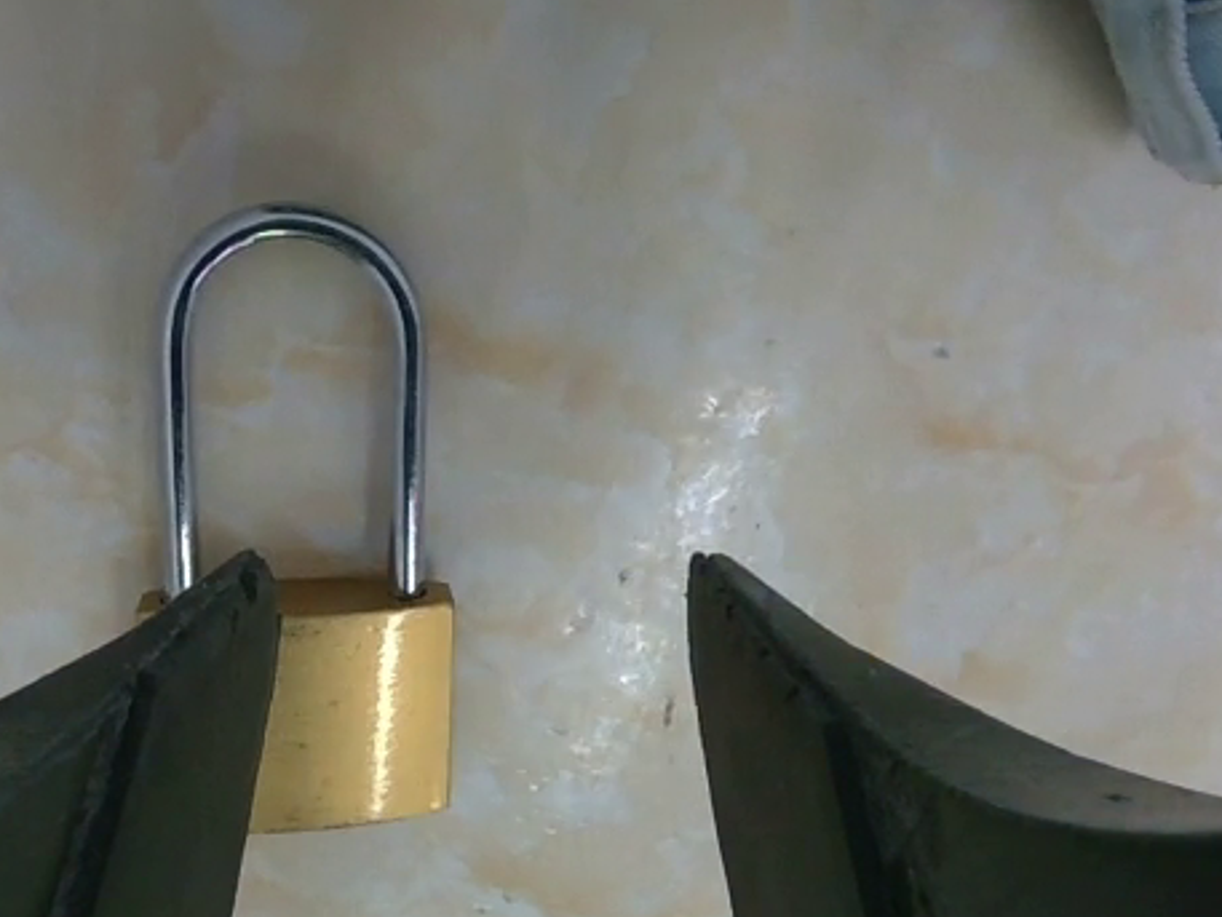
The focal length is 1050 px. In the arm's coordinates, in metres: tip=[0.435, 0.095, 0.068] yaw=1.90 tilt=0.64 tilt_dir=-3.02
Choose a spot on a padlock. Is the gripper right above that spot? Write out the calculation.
Padlock: at (359, 723)
Spot straight below the gripper: (446, 489)
Offset right in the picture ≈ -0.018 m
Offset up in the picture ≈ -0.040 m
Picture right, in the arm's axes = (cos(yaw), sin(yaw)) = (cos(1.90), sin(1.90)) = (-0.323, 0.946)
Picture up, in the arm's axes = (-sin(yaw), cos(yaw)) = (-0.946, -0.323)
Move = offset right × picture right + offset up × picture up = -0.018 × (-0.323, 0.946) + (-0.040) × (-0.946, -0.323) = (0.044, -0.004) m
Target = tip + move = (0.435, 0.095) + (0.044, -0.004) = (0.479, 0.091) m
Distance to move = √(0.044² + (-0.004)²) = 0.044 m
Lined up (within 0.02 m)? 0.044 ≥ 0.02, so no
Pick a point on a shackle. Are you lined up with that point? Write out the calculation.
Shackle: at (263, 223)
Spot straight below the gripper: (446, 489)
Offset right in the picture ≈ -0.031 m
Offset up in the picture ≈ 0.050 m
Picture right, in the arm's axes = (cos(yaw), sin(yaw)) = (cos(1.90), sin(1.90)) = (-0.323, 0.946)
Picture up, in the arm's axes = (-sin(yaw), cos(yaw)) = (-0.946, -0.323)
Move = offset right × picture right + offset up × picture up = -0.031 × (-0.323, 0.946) + 0.050 × (-0.946, -0.323) = (-0.037, -0.045) m
Target = tip + move = (0.435, 0.095) + (-0.037, -0.045) = (0.398, 0.050) m
Distance to move = √((-0.037)² + (-0.045)²) = 0.058 m
Lined up (within 0.02 m)? 0.058 ≥ 0.02, so no
